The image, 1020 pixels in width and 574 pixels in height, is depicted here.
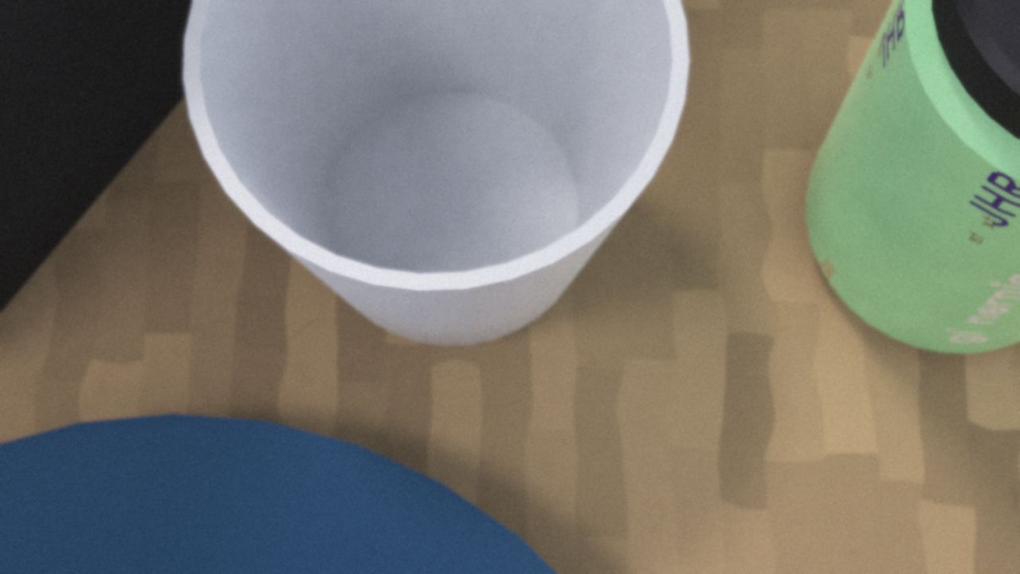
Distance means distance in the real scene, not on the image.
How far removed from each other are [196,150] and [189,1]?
0.038m

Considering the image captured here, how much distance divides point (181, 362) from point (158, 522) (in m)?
0.041

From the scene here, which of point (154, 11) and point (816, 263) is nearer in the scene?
point (154, 11)

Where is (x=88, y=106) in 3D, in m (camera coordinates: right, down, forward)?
(-0.090, -0.039, 0.327)

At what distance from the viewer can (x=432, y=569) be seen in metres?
0.312

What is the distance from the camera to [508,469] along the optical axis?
337mm

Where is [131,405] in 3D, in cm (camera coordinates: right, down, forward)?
(-8.5, 2.6, 34.1)

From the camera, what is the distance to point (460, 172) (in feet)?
1.161

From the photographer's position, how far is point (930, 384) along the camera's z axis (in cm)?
34.3

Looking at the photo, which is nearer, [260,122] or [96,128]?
[260,122]

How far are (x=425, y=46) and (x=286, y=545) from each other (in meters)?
0.114

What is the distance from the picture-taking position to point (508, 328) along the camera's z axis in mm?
335

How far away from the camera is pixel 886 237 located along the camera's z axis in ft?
0.992

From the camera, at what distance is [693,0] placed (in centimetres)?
37.2

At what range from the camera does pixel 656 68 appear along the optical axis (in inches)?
11.23

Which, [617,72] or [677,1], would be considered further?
[617,72]

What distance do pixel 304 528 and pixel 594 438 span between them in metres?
0.067

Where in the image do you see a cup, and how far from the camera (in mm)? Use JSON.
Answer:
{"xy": [437, 142], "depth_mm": 356}
